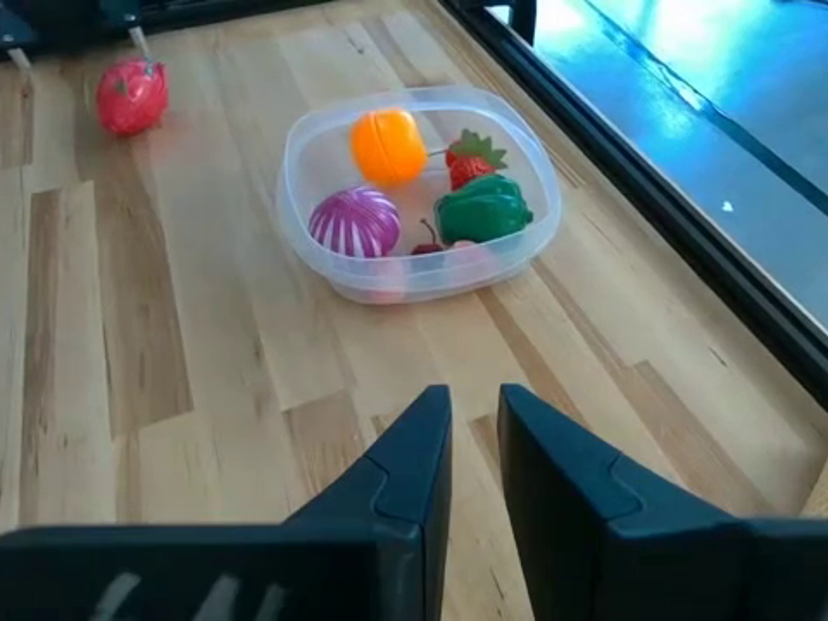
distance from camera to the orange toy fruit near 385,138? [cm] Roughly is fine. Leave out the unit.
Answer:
37
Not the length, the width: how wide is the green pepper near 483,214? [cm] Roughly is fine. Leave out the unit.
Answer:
6
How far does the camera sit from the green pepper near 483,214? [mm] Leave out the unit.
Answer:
344
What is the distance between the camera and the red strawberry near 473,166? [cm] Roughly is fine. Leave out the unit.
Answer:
38
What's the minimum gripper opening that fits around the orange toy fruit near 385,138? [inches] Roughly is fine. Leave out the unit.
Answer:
2
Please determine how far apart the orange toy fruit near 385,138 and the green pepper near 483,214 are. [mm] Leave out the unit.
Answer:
88
